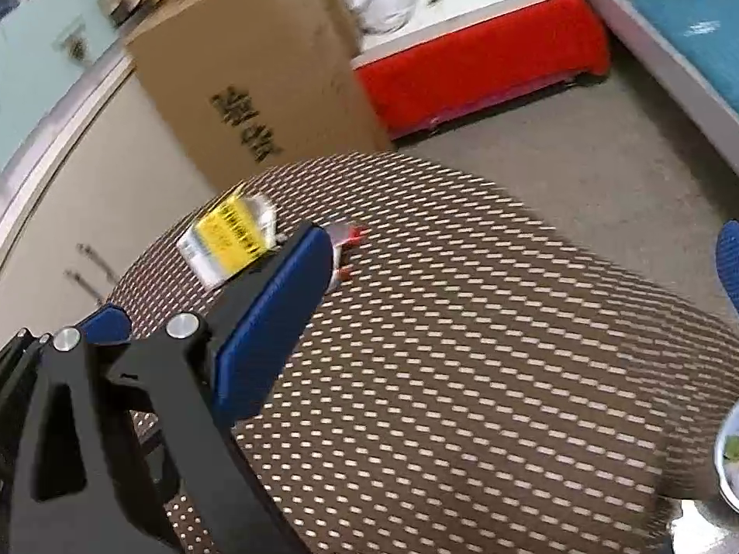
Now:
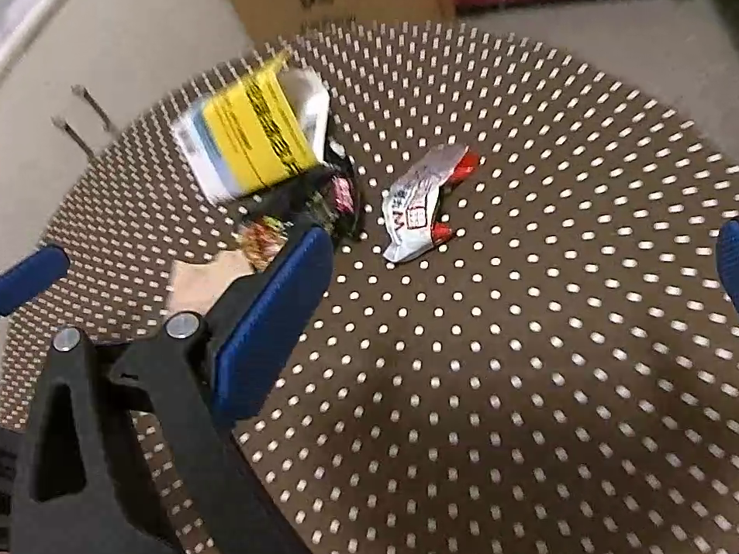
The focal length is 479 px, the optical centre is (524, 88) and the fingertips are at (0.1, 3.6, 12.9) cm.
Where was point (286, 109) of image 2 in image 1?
[250, 218]
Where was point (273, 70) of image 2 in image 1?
[234, 195]
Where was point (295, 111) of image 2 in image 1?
[255, 220]
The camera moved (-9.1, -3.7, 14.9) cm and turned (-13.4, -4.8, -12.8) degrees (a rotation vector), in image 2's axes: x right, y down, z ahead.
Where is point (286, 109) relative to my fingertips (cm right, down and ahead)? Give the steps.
Match in image 1: (250, 218)
Lens distortion: too large to triangulate
Estimated depth ≈ 22.5 cm
Right of the camera ≈ -12.3 cm
Down from the camera ≈ 1.1 cm
From the fingertips = (right, down, depth) - fingertips = (-12.3, 1.1, 22.5) - (0.1, 3.6, 12.9) = (-12.4, -2.5, 9.6) cm
If I closed now, would that point be between the fingertips? no
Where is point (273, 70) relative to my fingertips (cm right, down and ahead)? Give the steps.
Match in image 1: (234, 195)
Lens distortion: too large to triangulate
Estimated depth ≈ 22.3 cm
Right of the camera ≈ -13.0 cm
Down from the camera ≈ -1.0 cm
From the fingertips = (right, down, depth) - fingertips = (-13.0, -1.0, 22.3) - (0.1, 3.6, 12.9) = (-13.1, -4.6, 9.4) cm
If I closed now, would that point be between the fingertips? no
